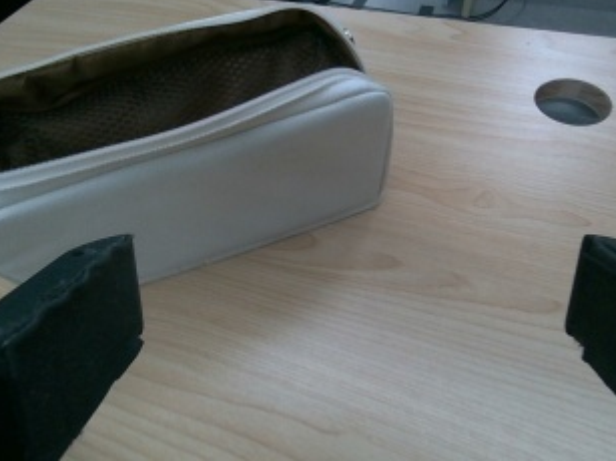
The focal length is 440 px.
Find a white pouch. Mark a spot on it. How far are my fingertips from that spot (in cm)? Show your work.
Where the fingertips would meet: pixel (350, 245), depth ≈ 11.2 cm
White pouch: pixel (191, 135), depth ≈ 17.1 cm
Forward = object depth − fingertip depth = 17.1 − 11.2 = 5.9 cm
Right of the fingertips ≈ -5.8 cm
Down from the fingertips ≈ -4.0 cm
Total distance = √(forward² + right² + down²) = √(5.9² + (-5.8)² + (-4.0)²) = 9.2 cm
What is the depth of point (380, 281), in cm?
24.0
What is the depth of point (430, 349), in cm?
21.5
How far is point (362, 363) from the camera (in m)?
0.21
